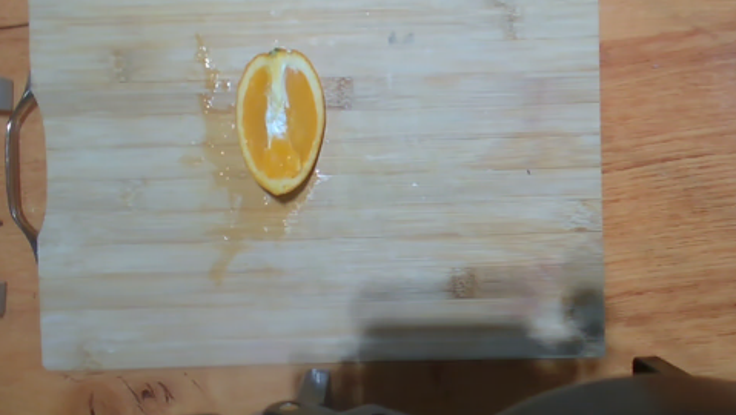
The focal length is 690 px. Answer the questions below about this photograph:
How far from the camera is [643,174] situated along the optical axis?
16.64 inches

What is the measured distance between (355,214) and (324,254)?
0.030m

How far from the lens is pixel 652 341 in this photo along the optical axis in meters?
0.424

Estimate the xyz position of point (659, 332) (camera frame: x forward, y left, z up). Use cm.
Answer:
(42.4, -17.6, -7.6)

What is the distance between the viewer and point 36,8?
0.406 metres

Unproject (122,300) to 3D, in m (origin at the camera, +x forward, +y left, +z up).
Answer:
(0.410, 0.146, -0.055)

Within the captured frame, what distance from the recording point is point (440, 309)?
0.412 m

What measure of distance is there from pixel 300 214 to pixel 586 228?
16.9 cm

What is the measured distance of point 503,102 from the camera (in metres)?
0.409

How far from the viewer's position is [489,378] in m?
0.423

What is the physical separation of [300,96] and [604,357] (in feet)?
0.783

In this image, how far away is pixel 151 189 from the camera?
1.337ft

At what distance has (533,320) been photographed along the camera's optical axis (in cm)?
41.3

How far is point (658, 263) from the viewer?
42.3cm

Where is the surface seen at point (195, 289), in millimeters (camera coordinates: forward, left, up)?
(410, 102, -49)

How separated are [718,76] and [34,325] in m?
0.441

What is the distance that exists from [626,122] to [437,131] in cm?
11.5

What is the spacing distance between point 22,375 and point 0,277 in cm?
6.2
